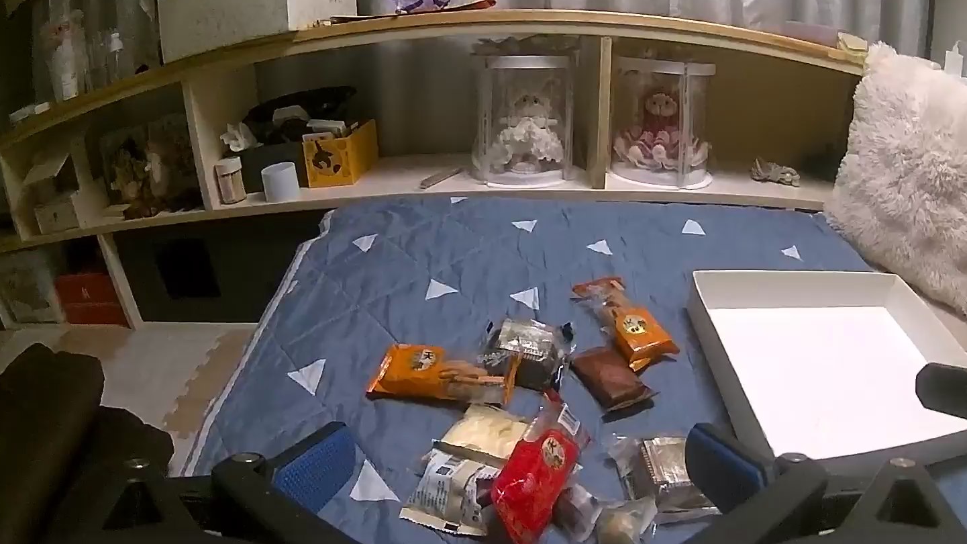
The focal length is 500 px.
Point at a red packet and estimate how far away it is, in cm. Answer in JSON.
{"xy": [534, 476], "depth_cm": 32.1}
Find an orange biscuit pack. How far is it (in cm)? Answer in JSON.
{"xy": [642, 340], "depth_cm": 48.2}
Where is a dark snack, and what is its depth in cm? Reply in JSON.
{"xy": [601, 370], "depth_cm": 46.8}
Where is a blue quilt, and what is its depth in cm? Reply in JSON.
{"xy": [411, 270], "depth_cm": 59.4}
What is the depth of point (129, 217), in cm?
79.7
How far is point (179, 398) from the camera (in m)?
0.747
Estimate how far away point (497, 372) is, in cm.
42.7
